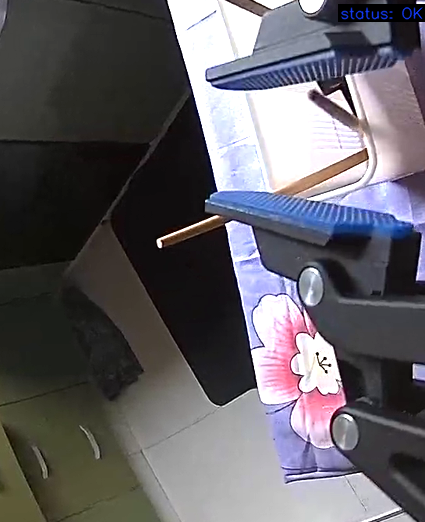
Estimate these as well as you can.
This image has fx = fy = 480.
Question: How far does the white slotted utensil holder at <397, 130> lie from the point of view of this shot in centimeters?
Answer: 25.6cm

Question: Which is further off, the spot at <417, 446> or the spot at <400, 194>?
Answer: the spot at <400, 194>

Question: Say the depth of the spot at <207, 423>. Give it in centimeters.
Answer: 157.5cm

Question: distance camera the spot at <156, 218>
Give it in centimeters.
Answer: 156.1cm

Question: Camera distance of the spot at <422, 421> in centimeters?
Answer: 7.1cm

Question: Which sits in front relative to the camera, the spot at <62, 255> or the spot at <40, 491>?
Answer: the spot at <40, 491>

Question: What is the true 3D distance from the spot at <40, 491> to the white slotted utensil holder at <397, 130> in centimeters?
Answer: 160.5cm

